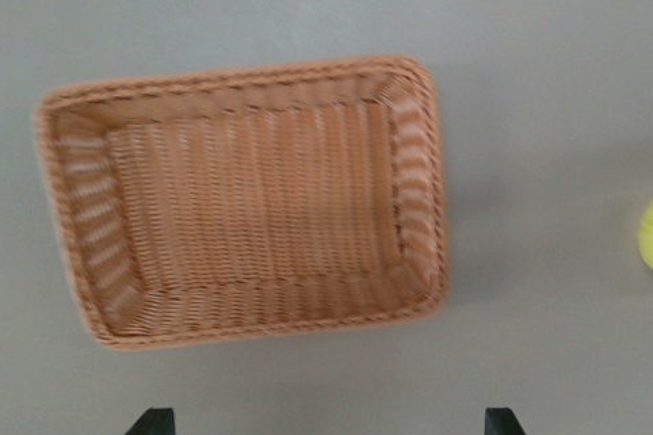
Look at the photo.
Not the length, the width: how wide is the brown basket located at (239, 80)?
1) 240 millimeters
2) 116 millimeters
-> 1)
